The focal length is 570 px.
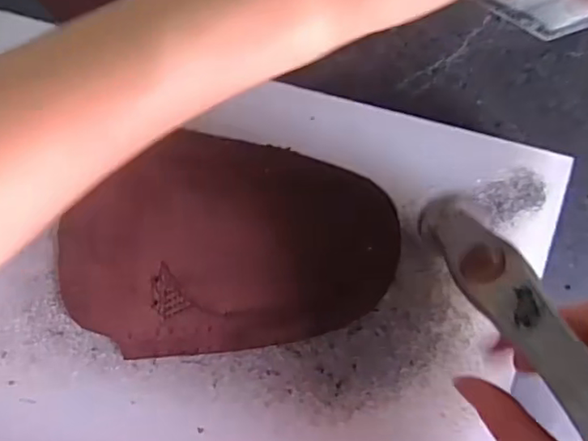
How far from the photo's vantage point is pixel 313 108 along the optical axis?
0.270 m

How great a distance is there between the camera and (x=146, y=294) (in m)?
0.254

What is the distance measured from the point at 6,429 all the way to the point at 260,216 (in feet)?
0.505

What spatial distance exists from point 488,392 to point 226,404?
11.9 centimetres

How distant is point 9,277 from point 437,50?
0.244 m

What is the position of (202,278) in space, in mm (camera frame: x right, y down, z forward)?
(-44, 28, 261)

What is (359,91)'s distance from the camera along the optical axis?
1.008 feet

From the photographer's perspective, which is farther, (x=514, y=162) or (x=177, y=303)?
(x=514, y=162)

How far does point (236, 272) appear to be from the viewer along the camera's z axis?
26.4 centimetres

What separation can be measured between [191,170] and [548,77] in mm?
205

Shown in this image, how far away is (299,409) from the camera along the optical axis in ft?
0.919

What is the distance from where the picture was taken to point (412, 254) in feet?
0.941

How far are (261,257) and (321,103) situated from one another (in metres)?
0.077

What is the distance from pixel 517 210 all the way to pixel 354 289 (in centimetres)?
9.3

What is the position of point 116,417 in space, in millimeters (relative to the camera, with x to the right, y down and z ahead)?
(-85, 94, 258)

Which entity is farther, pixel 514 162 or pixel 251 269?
pixel 514 162

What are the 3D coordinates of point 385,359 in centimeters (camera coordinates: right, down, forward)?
(4.4, 7.1, 29.0)

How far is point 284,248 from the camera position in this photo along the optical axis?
10.52 inches

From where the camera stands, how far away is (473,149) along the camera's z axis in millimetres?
290

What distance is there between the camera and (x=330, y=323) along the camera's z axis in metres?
0.277
